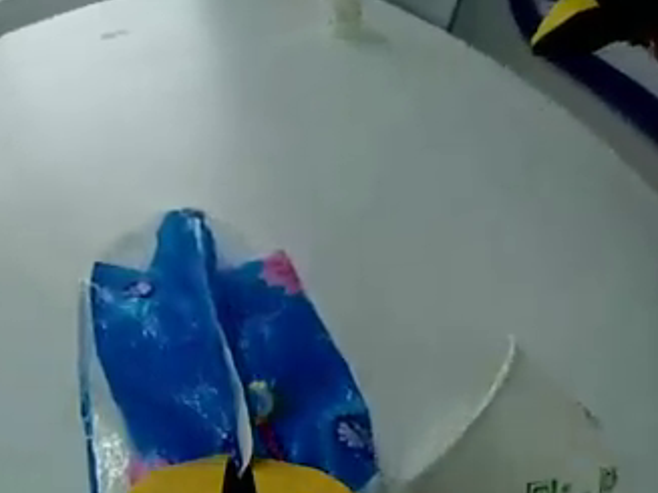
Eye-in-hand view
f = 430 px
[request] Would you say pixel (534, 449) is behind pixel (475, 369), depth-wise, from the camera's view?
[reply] no
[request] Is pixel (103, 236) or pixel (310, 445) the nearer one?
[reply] pixel (310, 445)
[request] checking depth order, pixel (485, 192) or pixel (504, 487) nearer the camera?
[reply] pixel (504, 487)
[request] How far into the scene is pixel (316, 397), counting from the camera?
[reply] 139 mm
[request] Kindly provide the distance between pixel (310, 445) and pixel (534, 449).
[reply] 117 mm
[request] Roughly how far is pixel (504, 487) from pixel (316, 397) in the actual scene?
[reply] 103 mm
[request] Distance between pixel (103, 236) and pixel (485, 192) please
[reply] 287 mm
